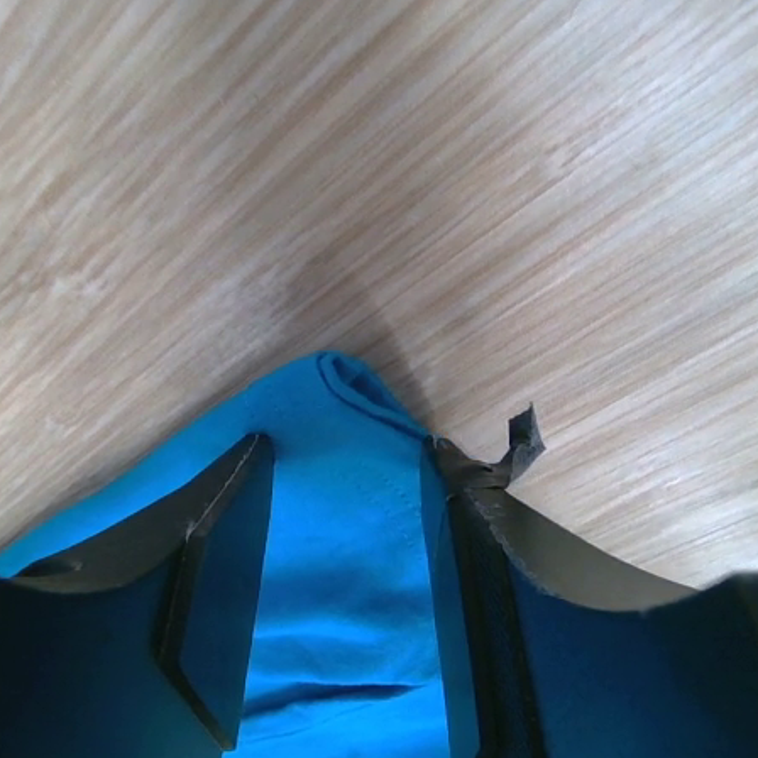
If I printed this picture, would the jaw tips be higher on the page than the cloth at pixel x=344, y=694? Yes.
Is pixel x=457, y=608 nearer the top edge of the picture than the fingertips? No.
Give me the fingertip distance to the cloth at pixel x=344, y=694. The gap from the gripper tips to the cloth at pixel x=344, y=694 is around 4.0 in.
